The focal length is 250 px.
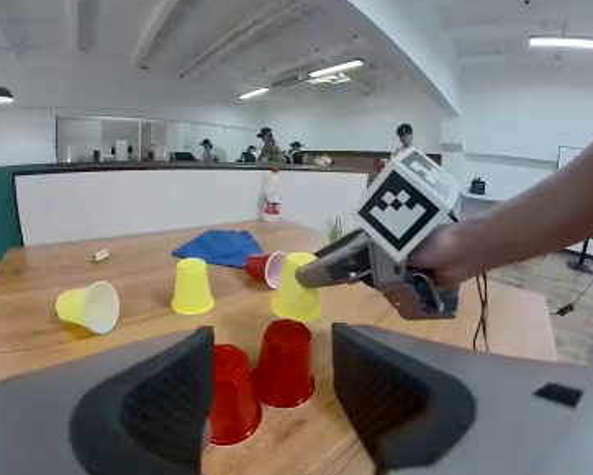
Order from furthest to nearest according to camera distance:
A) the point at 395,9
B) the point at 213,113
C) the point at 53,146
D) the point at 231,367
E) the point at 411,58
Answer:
the point at 213,113 > the point at 53,146 > the point at 411,58 > the point at 395,9 > the point at 231,367

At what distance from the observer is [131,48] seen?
134.04 inches

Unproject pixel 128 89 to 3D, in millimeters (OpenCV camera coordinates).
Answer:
(-3473, -3058, 3901)

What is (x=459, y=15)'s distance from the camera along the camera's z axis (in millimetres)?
2221

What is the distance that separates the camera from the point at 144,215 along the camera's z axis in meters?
0.71

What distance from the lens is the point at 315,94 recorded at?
503.8 cm

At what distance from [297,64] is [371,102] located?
168.1cm

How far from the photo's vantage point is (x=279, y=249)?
712mm

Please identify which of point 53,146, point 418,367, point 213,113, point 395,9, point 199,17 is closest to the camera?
point 418,367

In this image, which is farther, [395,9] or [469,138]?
[469,138]

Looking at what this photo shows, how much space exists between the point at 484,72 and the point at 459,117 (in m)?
0.90

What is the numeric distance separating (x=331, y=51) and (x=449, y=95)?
2.15 meters

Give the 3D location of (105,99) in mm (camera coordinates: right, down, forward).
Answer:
(-3837, -2753, 3664)

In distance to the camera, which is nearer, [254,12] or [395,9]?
[395,9]

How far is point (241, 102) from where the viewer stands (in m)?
5.07

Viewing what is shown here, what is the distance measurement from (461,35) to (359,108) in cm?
237.9

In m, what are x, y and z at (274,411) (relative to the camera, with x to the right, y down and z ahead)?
(-0.019, 0.183, 0.234)

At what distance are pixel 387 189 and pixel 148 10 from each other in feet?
15.09

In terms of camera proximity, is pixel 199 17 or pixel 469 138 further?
pixel 469 138

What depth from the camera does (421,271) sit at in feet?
0.79

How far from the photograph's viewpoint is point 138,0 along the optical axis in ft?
7.03

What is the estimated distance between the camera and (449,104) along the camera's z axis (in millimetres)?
3175

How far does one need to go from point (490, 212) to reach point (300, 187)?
100.1 cm
